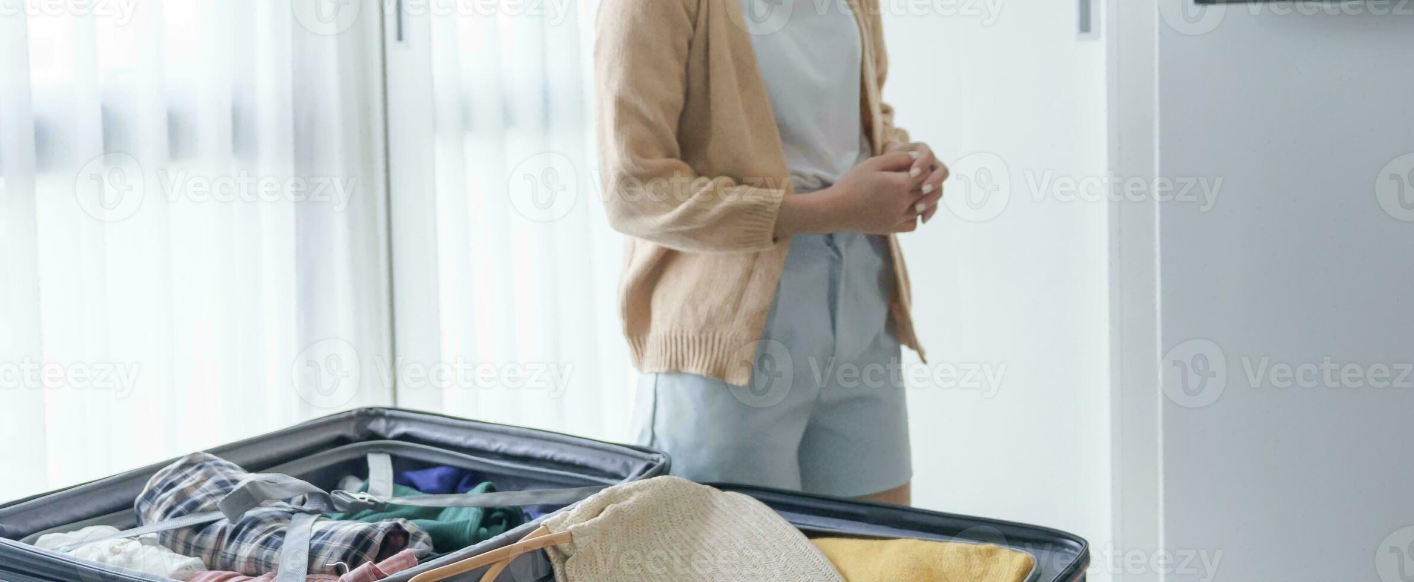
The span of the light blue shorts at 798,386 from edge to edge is 0.36 m.
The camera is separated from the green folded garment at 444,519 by 1.89 m.
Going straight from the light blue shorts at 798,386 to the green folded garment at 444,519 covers 0.50 m.
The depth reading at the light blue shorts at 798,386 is 2.12 m.
